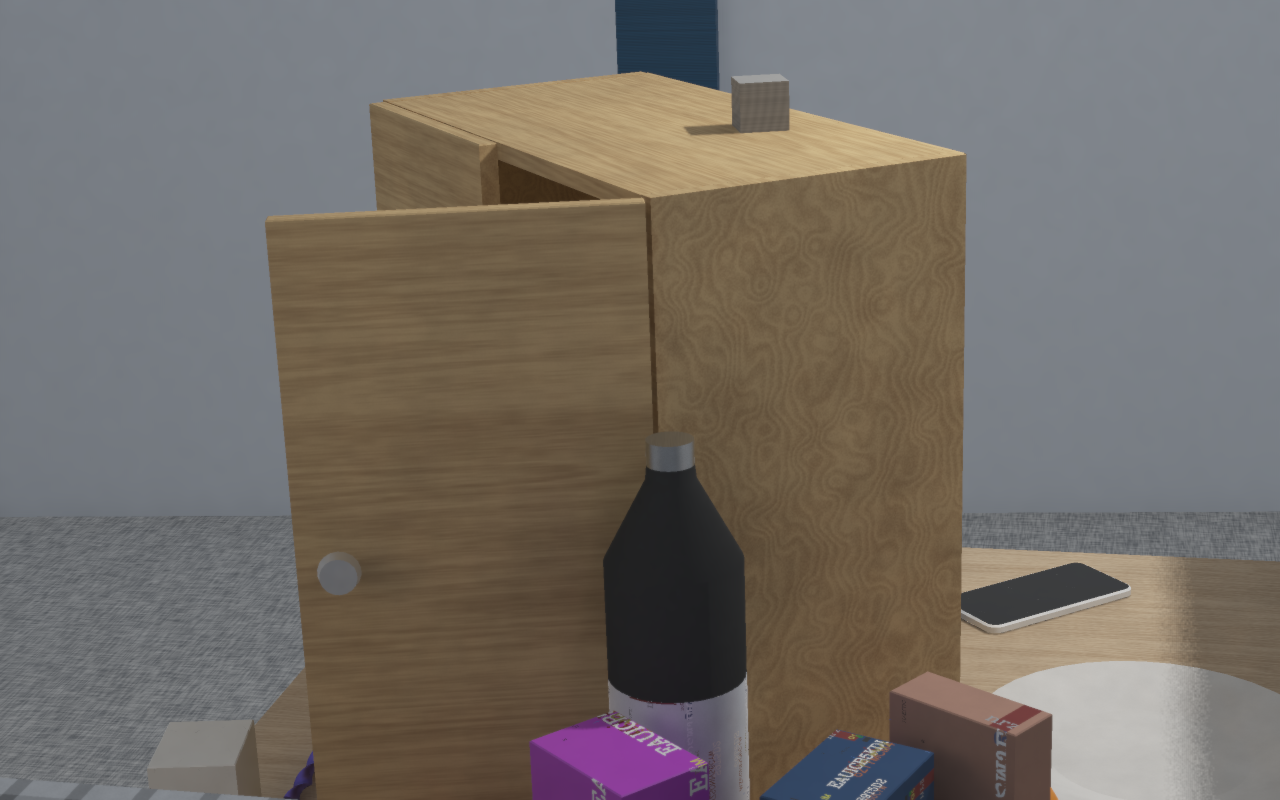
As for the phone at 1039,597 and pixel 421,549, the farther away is the phone at 1039,597.
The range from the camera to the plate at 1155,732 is 5.0 feet.
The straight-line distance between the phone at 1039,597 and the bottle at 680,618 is 2.0 feet.
